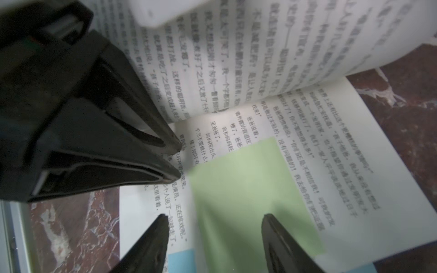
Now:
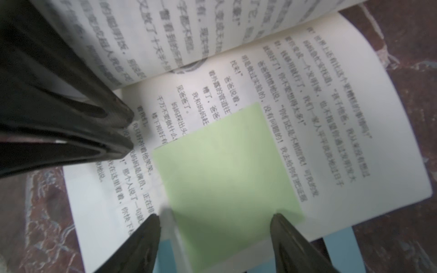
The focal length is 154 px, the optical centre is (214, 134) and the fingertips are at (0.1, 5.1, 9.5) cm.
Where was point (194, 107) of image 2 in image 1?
[223, 138]
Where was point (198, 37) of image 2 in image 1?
[234, 89]
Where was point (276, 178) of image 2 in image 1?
[293, 203]
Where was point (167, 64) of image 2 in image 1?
[207, 107]
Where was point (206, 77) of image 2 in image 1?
[233, 116]
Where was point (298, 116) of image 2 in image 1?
[306, 149]
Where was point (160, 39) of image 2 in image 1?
[206, 90]
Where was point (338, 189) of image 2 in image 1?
[353, 220]
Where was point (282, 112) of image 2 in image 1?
[294, 146]
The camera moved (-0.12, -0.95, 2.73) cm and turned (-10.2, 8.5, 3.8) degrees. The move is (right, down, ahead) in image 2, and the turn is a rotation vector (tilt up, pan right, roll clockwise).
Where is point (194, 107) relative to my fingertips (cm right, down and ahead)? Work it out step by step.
In image 1: (223, 138)
Lens distortion: small
Without the rotation = (223, 138) rotated by (10.2, -8.5, -3.8) degrees = (199, 110)
Disparity in x = 199 − 194 = 5 px, too small to triangulate
Depth by eye ≈ 10.8 cm
Right of the camera ≈ -1.4 cm
Down from the camera ≈ -1.7 cm
Offset = (right, down, depth) − fingertips = (-1.4, -1.7, 10.8) − (0.1, 5.1, 9.5) = (-1.5, -6.8, 1.3) cm
Is that point where the fingertips would close? no
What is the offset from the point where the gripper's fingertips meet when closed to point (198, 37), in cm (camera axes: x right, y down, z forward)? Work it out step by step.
In image 1: (234, 89)
Lens distortion: small, but non-square pixels can throw off triangulation
Depth by eye ≈ 8.0 cm
Right of the camera ≈ -0.8 cm
Down from the camera ≈ -4.7 cm
Offset = (right, down, depth) − fingertips = (-0.8, -4.7, 8.0) − (0.1, 5.1, 9.5) = (-0.9, -9.8, -1.5) cm
Is that point where the fingertips would close? no
